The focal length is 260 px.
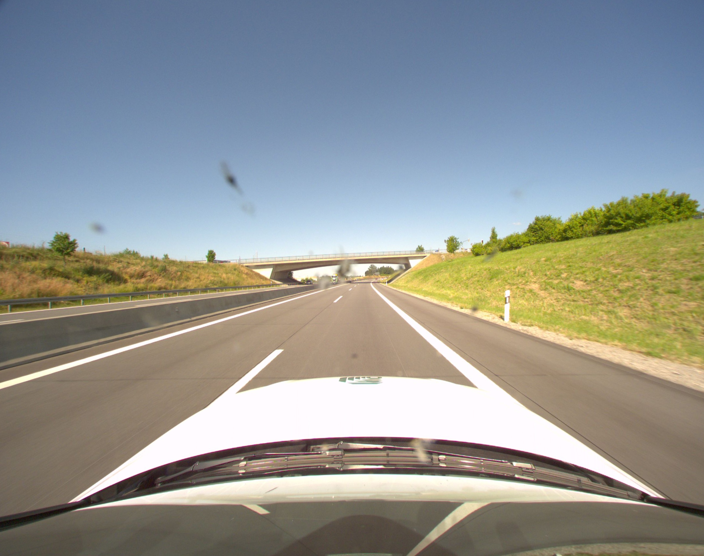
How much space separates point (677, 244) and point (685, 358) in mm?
9790

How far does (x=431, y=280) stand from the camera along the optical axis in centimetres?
4038

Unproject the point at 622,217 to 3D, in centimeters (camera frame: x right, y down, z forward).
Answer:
(1756, -382, 1745)

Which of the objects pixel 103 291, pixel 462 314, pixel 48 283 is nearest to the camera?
pixel 462 314

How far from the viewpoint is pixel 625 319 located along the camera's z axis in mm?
8636

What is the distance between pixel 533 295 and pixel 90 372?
17.8 meters

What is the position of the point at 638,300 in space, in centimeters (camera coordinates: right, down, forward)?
(1014, 86, 948)

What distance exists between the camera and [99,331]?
6.58 m

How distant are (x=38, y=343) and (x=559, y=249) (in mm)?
25801

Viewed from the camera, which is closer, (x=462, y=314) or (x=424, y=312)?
(x=462, y=314)

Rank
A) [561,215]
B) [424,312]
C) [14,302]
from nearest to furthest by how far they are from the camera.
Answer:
[424,312]
[14,302]
[561,215]

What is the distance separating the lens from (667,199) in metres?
16.9

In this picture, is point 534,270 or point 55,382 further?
point 534,270

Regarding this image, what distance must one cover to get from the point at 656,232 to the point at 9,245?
48.5 metres

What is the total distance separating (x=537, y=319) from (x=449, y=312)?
3183 millimetres

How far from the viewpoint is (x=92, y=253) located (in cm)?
3093

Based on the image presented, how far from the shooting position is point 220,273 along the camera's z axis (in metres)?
51.4

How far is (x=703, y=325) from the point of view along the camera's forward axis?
6981mm

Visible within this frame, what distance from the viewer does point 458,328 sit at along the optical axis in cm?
783

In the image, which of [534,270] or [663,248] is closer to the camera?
[663,248]

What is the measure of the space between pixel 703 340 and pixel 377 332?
8037mm

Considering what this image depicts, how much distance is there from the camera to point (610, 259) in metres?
13.0

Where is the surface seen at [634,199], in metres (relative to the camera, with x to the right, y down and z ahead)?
(18.74, -5.14, 17.81)
